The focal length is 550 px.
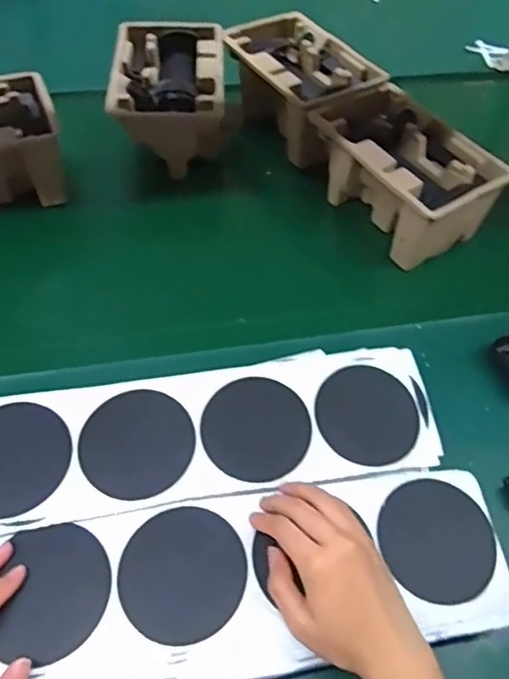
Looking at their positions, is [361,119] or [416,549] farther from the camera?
[361,119]

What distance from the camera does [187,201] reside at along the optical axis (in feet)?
2.62

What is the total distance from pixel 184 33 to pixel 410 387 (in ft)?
1.98

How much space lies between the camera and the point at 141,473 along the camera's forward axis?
454mm

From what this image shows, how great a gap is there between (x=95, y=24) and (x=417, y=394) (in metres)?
0.94

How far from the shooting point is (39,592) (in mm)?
408

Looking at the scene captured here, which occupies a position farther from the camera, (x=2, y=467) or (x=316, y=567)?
(x=2, y=467)

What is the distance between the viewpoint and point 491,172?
0.65 meters

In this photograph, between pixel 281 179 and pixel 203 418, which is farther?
pixel 281 179

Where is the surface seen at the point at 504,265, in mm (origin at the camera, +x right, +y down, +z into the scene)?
(384, -114, 841)

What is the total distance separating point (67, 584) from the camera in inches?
16.20

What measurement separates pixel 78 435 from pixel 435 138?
0.57 meters

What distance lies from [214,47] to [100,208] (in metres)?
0.28

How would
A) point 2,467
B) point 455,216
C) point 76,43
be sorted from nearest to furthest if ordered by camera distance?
point 2,467 < point 455,216 < point 76,43

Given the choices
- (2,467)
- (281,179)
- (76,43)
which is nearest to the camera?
(2,467)

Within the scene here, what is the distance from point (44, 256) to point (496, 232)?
67.9 cm

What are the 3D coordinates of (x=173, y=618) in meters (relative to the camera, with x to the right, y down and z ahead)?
(-0.058, 0.200, 0.404)

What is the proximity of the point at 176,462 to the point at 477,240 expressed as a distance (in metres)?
0.65

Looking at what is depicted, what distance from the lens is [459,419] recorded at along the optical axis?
607 millimetres

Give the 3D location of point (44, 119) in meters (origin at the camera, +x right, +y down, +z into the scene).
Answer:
(-0.255, -0.266, 0.665)

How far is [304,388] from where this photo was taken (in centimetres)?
50.4

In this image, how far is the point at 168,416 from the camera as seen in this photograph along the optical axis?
0.48 m

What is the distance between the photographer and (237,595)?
413 mm
